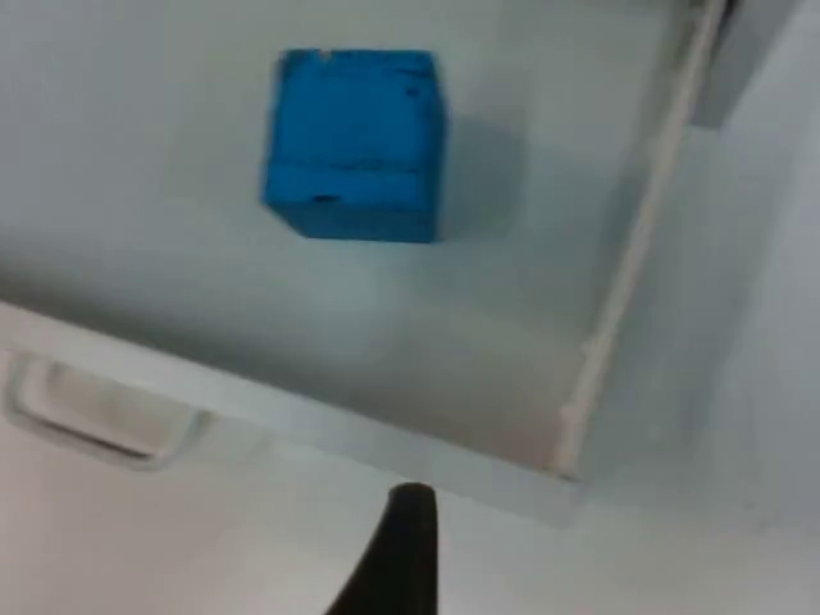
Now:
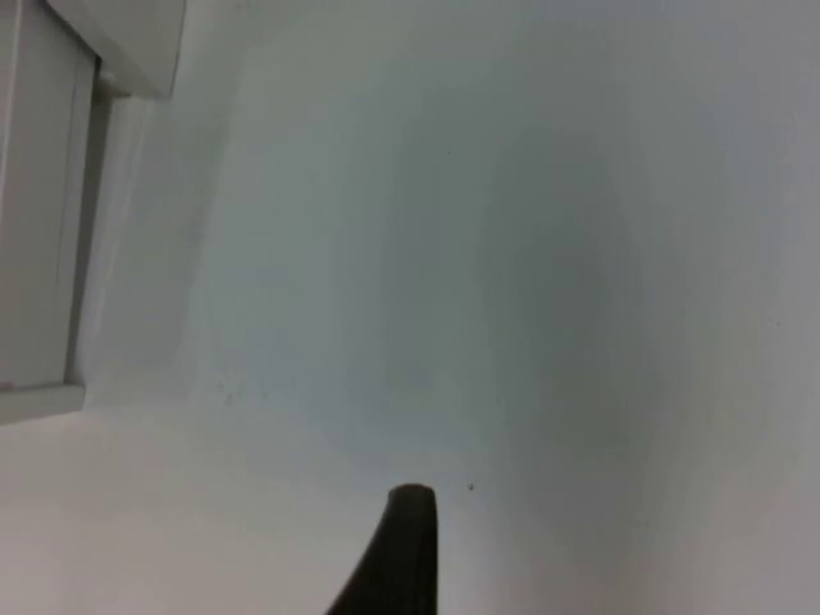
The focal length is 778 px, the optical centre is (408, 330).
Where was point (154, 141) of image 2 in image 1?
[692, 175]
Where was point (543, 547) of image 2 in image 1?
out of view
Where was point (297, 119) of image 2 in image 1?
out of view
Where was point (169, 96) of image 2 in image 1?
[718, 123]
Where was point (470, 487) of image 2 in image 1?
out of view
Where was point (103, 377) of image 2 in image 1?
[600, 460]
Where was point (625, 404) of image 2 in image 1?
out of view
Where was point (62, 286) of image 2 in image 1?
[594, 338]
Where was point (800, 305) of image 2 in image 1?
out of view
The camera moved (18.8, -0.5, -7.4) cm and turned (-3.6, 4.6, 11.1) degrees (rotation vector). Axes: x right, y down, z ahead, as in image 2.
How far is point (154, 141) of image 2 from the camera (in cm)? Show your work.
Match in image 1: (692, 175)
Lens distortion: small
Corrected for the turn = (692, 175) rotated by (3.6, -4.6, -11.1) degrees = (588, 82)
Shift in x = 588 - 154 = 434 px
Pixels from centre = 588 - 408 = 180 px
Depth = (focal length * move right - pixels from centre * move ahead) / shift = (778 * 18.8 - 180 * (-7.4)) / 434 = (14626.4 - (-1332)) / 434 = 15958.4 / 434 = 36.8 cm
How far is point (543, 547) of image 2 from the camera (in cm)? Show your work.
Match in image 1: out of view, so can't triangulate
Depth ≈ 32.6 cm
